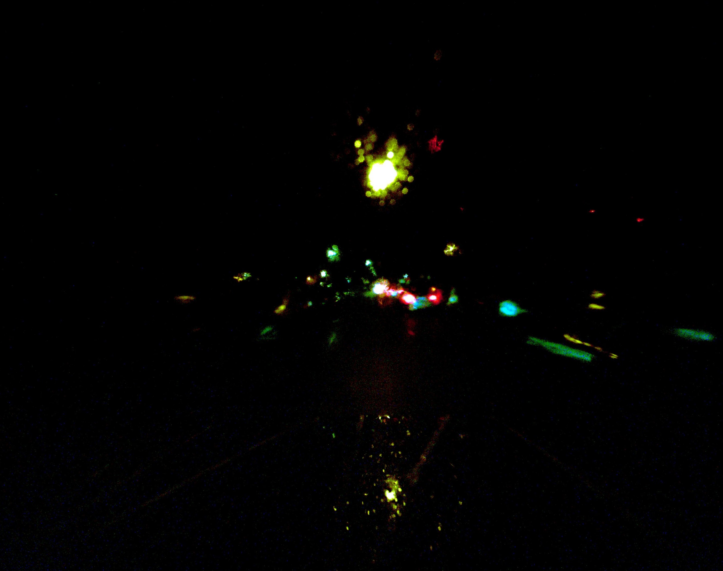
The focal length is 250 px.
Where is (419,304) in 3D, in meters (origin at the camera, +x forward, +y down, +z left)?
(12.78, 0.80, -2.85)

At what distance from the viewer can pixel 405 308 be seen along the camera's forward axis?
1598 centimetres

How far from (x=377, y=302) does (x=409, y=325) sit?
39.8ft

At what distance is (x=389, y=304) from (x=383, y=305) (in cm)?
90

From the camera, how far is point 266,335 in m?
6.30

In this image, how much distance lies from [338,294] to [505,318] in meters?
11.3

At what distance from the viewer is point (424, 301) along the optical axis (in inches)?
507

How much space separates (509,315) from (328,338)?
701 centimetres

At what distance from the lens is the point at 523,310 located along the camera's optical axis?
9.68 meters

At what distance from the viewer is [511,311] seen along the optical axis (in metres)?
9.73

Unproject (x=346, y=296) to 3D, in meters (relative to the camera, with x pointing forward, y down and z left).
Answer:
(30.99, 1.01, 1.99)

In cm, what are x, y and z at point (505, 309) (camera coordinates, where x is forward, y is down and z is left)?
(983, 83, -553)

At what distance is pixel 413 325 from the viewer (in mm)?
9611

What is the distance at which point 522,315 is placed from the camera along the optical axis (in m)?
9.72

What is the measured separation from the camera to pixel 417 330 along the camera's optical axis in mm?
8713

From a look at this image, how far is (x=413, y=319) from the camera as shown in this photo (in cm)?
1119
